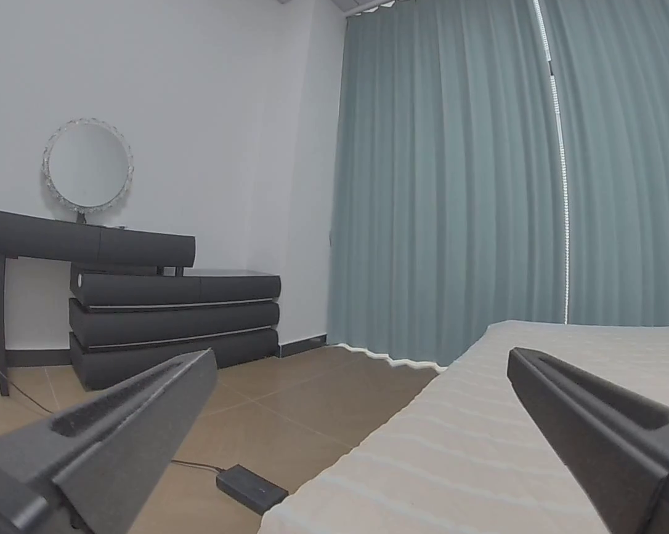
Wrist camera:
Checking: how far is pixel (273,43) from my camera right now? The distance from the camera to pixel (273,43) comes out to 2.23 m.
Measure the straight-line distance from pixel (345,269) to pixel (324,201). The segment joining pixel (345,269) and pixel (324,201) has a length of 0.53 m.
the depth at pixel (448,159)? The camera depth at pixel (448,159) is 1.89 m.
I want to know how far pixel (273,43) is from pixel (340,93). From pixel (273,43) to pixel (340,93) it is 0.72 m.
